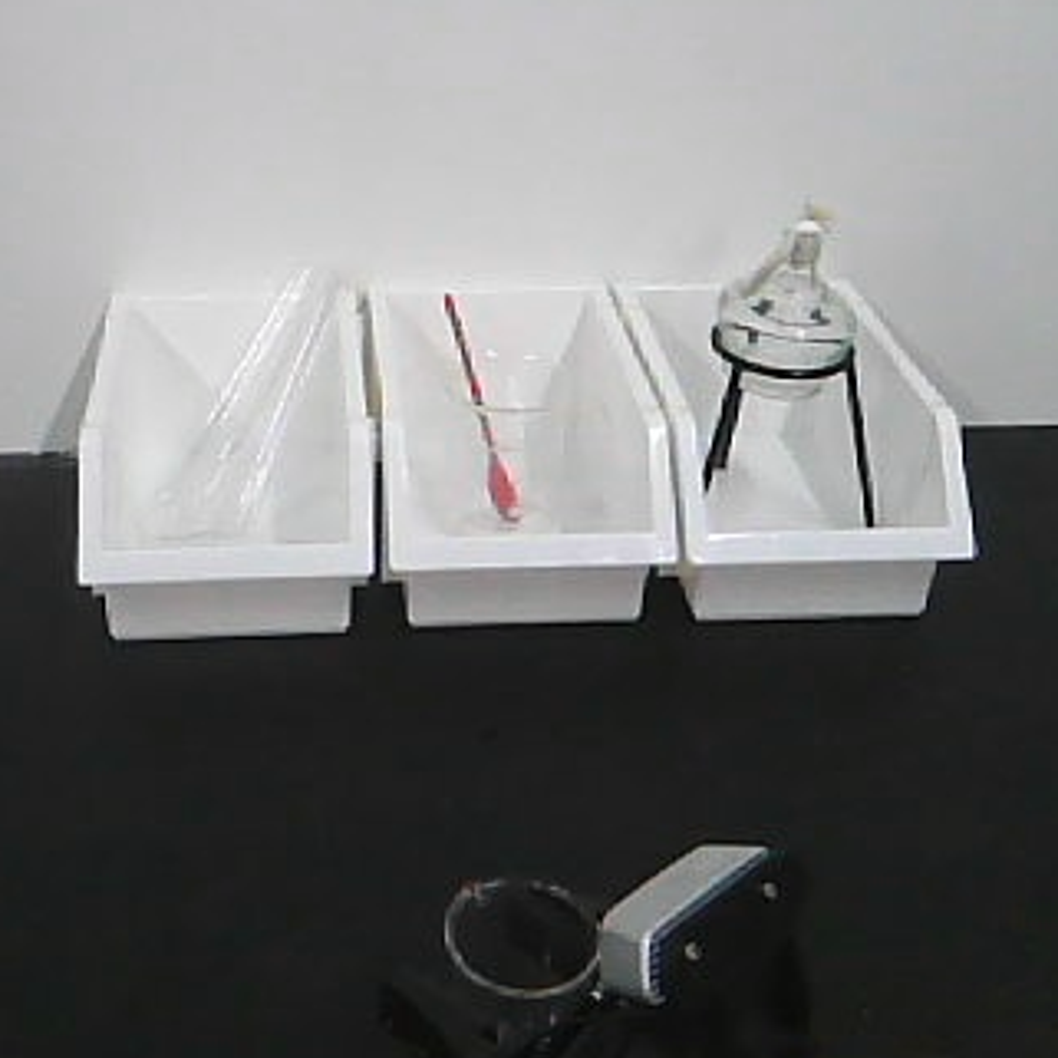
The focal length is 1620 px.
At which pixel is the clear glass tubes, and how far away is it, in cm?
(215, 479), 101.1 cm
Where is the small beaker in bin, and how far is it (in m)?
(522, 443), 0.998 m
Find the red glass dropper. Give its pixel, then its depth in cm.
(502, 486), 98.8 cm
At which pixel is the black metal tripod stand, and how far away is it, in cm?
(730, 400), 105.0 cm
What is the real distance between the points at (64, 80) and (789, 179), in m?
0.45
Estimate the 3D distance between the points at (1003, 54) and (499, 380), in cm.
37.3
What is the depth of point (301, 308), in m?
1.02
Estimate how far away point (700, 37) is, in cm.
98.2
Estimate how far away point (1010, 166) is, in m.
1.04
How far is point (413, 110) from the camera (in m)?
0.99
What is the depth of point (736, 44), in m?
0.98
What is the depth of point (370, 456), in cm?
86.7
